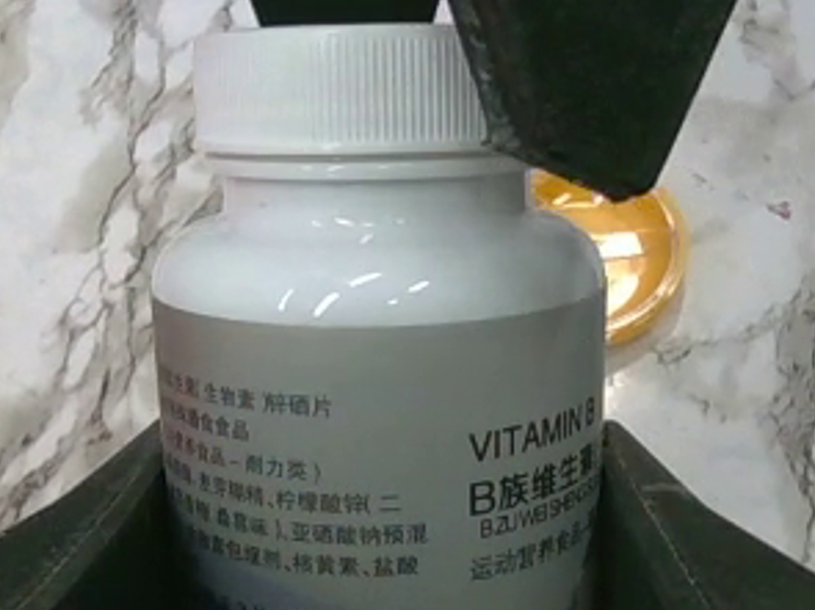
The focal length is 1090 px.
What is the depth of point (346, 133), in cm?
9.7
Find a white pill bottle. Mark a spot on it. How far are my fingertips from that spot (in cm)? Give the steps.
Where the fingertips would meet: at (397, 447), depth ≈ 14.9 cm
White pill bottle: at (374, 327), depth ≈ 9.7 cm
Forward = object depth - fingertip depth = 9.7 - 14.9 = -5.2 cm
Right of the fingertips ≈ 0.0 cm
Down from the fingertips ≈ -1.7 cm
Distance = √(forward² + right² + down²) = √((-5.2)² + 0.0² + (-1.7)²) = 5.5 cm
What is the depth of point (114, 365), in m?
0.393
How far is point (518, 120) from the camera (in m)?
0.087
